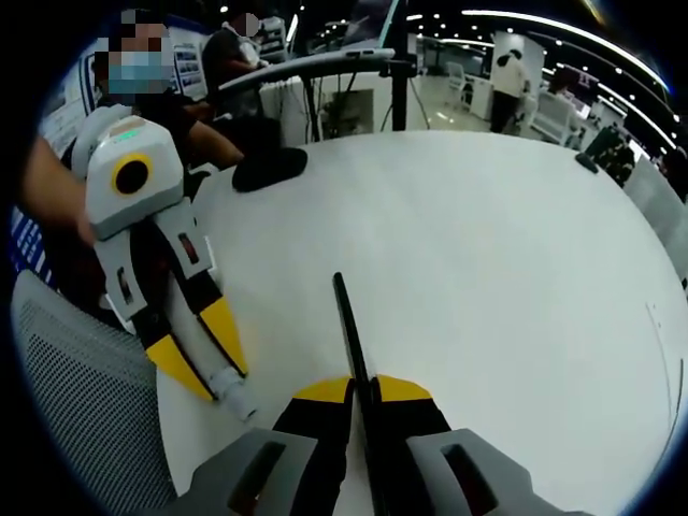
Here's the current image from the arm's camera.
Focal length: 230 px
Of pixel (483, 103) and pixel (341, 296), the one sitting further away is pixel (483, 103).
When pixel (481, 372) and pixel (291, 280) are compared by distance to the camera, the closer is pixel (481, 372).
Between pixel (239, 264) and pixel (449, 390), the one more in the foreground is pixel (449, 390).
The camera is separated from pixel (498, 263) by 16.7 cm.
